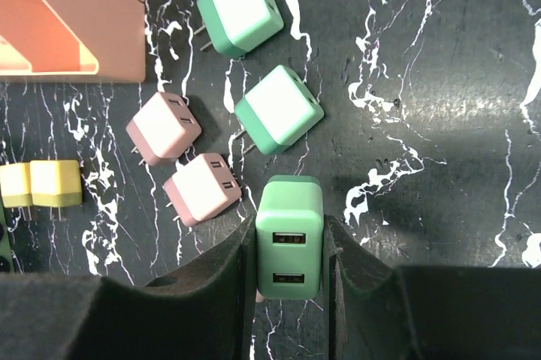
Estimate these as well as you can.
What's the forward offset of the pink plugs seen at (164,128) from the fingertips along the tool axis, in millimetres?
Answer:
106
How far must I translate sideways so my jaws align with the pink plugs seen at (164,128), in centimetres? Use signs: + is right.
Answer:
-9.9
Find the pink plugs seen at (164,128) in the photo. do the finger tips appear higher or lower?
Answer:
Lower.
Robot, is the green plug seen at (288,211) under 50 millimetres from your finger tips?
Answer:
Yes.
